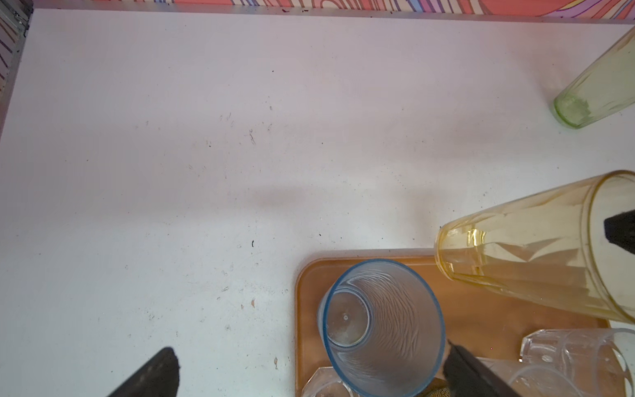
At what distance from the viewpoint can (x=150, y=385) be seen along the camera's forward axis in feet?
0.262

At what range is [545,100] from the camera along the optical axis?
0.455 m

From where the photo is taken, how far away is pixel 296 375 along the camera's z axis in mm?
287

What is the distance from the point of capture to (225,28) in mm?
429

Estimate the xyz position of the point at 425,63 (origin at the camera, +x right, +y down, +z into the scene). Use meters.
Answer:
(0.171, -0.200, 0.451)

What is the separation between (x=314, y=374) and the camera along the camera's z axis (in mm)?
286

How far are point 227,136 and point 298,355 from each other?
26.7cm

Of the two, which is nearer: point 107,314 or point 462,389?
point 462,389

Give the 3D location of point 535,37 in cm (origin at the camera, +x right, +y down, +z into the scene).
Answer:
(38.1, -26.3, 50.0)

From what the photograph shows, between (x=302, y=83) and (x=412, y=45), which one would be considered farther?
(x=412, y=45)

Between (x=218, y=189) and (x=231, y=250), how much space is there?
0.250ft

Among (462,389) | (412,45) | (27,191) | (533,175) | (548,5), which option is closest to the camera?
(462,389)

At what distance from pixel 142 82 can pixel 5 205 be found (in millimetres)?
209

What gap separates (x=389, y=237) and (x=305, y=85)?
0.776 feet

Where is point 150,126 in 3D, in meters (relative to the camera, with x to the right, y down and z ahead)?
(-0.220, -0.088, 0.362)

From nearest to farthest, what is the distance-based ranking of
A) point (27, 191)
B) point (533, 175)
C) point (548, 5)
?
point (27, 191)
point (533, 175)
point (548, 5)

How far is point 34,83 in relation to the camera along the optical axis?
362mm

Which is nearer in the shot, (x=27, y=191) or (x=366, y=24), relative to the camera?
(x=27, y=191)

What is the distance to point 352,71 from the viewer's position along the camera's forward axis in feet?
1.409

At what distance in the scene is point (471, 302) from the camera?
0.334 metres

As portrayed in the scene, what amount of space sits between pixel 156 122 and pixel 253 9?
248mm

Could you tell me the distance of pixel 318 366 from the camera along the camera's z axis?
0.955 ft

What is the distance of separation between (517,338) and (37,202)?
0.586 m
